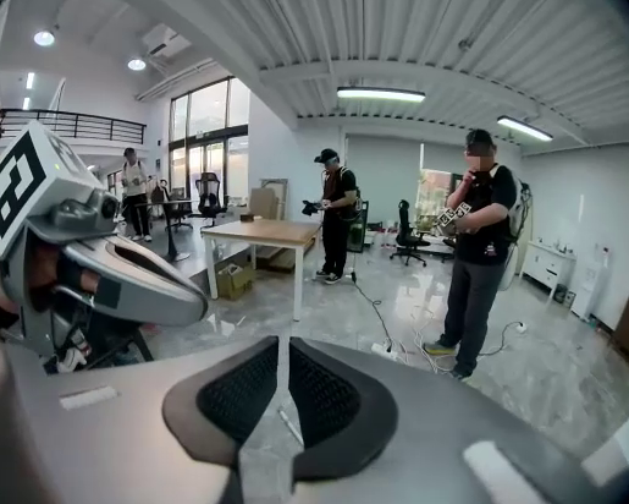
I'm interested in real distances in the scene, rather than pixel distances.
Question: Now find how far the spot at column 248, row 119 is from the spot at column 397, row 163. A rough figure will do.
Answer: 3.8m

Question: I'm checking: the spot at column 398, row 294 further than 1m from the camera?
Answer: Yep

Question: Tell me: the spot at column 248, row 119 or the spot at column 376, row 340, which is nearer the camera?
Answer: The spot at column 376, row 340

